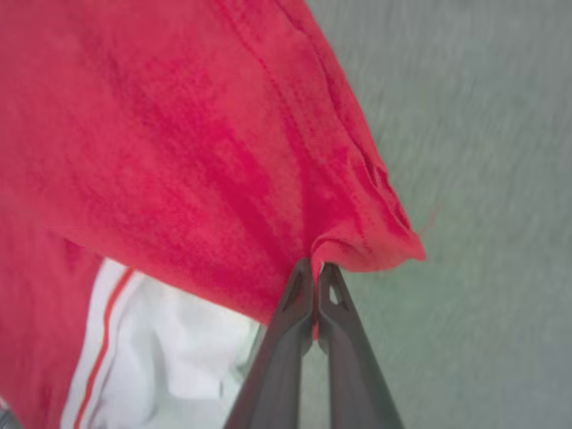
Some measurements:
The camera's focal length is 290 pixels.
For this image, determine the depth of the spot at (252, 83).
The spot at (252, 83) sits about 109 mm away.
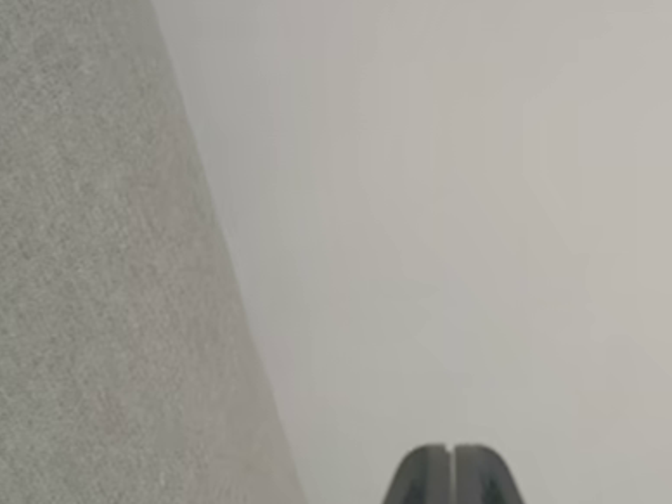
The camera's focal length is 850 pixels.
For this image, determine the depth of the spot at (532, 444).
The spot at (532, 444) sits about 688 mm away.
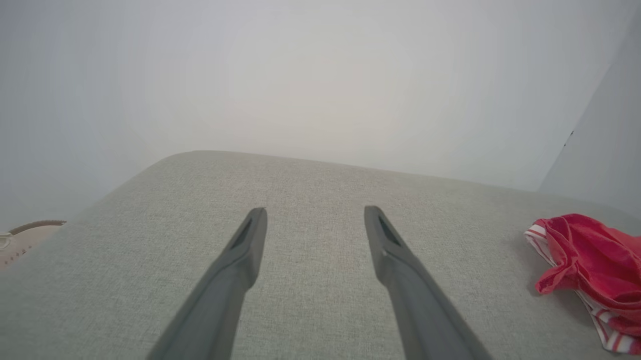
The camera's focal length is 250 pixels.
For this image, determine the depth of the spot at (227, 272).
The spot at (227, 272) sits about 71 mm away.
